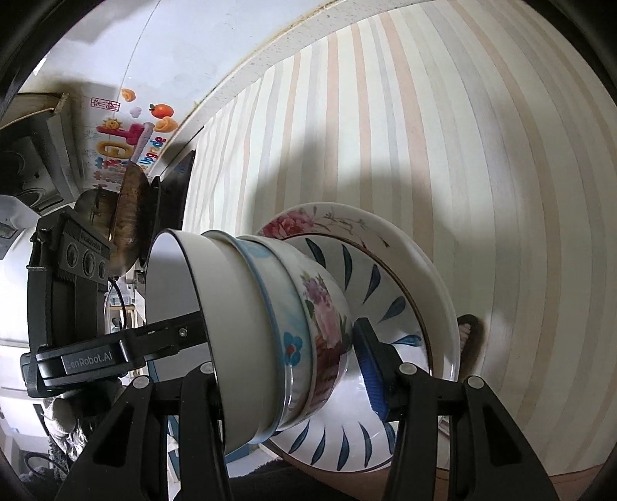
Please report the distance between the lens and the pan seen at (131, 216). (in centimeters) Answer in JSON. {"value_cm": 38}
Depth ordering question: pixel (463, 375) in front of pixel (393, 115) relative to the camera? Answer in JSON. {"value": true}
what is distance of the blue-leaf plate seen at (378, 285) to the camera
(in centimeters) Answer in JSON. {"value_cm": 13}
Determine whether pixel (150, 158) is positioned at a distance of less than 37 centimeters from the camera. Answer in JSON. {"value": false}
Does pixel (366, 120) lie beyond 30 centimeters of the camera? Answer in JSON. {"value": false}
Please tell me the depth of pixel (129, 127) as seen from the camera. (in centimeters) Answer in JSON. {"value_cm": 41}
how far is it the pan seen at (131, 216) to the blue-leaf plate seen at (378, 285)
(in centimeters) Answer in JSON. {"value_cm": 48}
